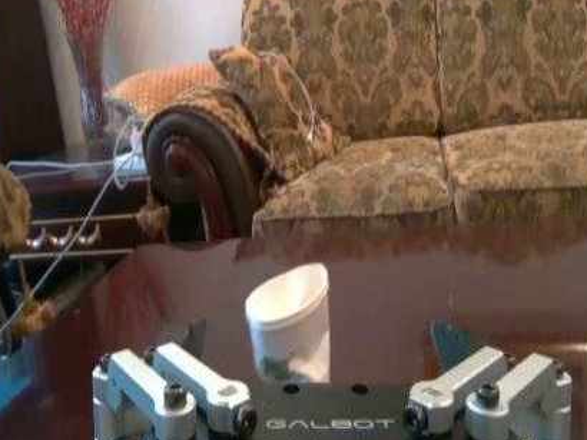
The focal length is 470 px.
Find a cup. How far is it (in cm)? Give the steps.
Location: (291, 321)
Endpoints: (248, 325), (330, 322)
Apparent size = √((330 − 248)² + (325 − 322)²) = 82 px
Real size ≈ 6.7 cm
Distance from the camera = focal length × real size ÷ apparent size = 470 × 6.7 ÷ 82 = 38.4 cm
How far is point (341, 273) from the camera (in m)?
0.65
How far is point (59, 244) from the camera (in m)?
1.52
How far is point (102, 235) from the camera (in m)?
1.47
